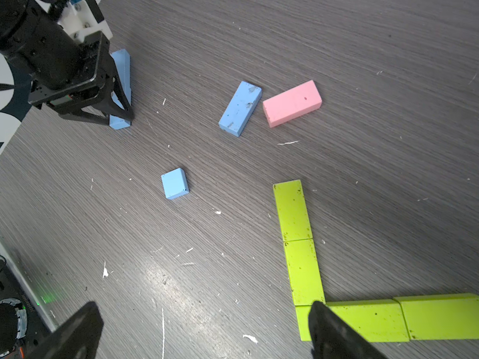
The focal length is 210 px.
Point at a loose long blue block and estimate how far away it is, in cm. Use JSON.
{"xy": [240, 107], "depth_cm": 26.8}
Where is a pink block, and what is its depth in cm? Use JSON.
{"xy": [292, 103], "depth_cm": 25.0}
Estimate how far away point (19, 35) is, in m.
0.183
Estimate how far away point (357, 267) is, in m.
0.218
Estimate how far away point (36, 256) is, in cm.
34.4
